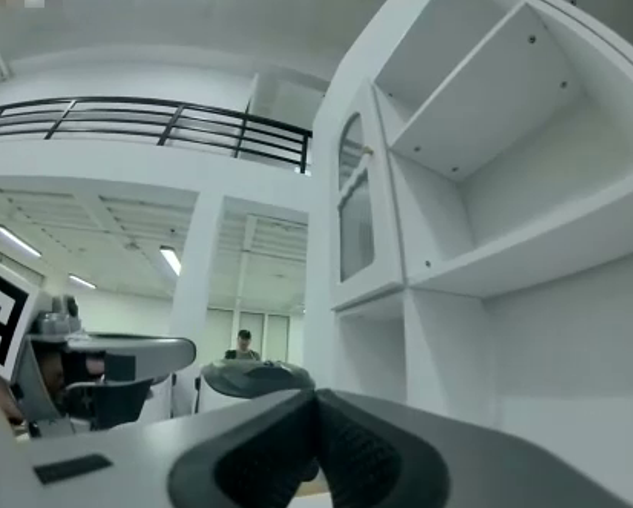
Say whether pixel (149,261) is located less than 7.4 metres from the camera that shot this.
yes
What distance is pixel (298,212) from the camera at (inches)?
about 82.8 inches
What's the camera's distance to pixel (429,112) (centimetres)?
about 39.8 centimetres
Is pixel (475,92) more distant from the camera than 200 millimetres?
yes
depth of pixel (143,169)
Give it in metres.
about 1.700 metres
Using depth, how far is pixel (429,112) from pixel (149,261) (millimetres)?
about 4532 millimetres
